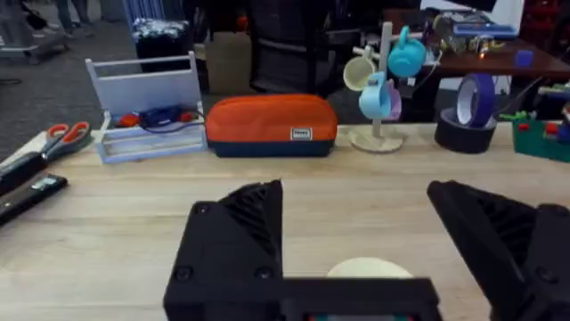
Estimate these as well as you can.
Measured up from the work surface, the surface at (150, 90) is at 3.6in.
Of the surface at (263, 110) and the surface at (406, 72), the surface at (263, 110) is lower.
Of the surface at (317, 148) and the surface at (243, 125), the surface at (243, 125) is higher.
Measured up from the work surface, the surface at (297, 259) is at 0.0in.
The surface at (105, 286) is 0.0in above the work surface.
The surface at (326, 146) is 0.8in above the work surface.
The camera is 12.2in above the work surface.
